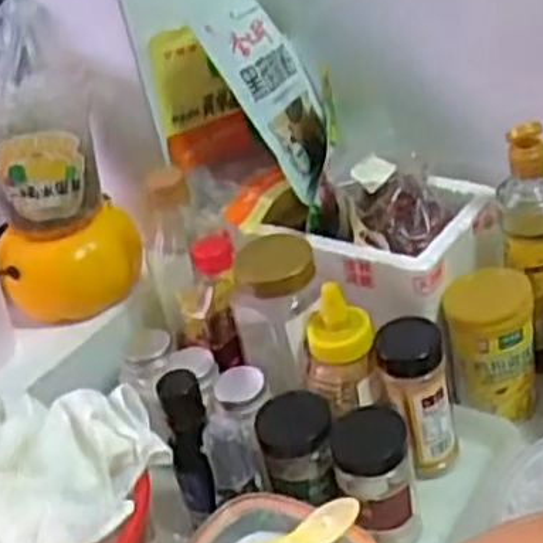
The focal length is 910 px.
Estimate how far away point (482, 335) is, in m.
0.776
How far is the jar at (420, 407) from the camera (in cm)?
75.7
